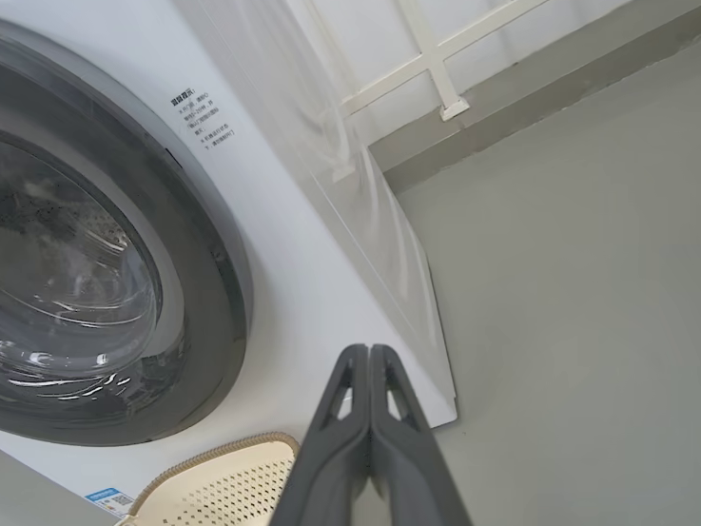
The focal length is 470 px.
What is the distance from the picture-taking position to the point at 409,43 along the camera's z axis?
1.145m

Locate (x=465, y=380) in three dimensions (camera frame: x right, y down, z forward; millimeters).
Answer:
(160, 164, 637)

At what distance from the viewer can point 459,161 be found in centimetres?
122.6

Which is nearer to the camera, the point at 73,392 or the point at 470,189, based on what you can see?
the point at 73,392

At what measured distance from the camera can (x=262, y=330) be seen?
495mm

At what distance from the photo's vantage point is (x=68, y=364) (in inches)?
21.18

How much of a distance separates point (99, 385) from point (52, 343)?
0.292 ft

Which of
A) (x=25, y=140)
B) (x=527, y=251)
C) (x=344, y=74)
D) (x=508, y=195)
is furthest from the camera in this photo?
(x=344, y=74)

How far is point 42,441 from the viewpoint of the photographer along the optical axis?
61.0 centimetres

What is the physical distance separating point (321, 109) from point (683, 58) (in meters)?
0.936

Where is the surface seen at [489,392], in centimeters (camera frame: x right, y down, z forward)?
(18.3, 17.1, 60.4)

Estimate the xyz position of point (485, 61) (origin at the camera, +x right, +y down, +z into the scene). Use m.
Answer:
(0.360, -0.535, 1.247)

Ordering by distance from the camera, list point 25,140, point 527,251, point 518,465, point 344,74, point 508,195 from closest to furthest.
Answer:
point 25,140 → point 518,465 → point 527,251 → point 508,195 → point 344,74

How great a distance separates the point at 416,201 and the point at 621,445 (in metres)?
0.788

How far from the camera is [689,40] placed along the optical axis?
1.080m

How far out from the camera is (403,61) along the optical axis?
1.166 metres

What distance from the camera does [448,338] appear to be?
2.368 ft

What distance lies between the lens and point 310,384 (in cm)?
54.2

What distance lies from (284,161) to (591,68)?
1.050 m

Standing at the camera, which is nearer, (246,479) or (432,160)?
(246,479)

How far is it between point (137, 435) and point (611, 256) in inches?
26.85

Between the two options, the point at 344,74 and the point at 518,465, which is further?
the point at 344,74

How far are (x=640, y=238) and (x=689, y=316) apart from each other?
0.171 metres
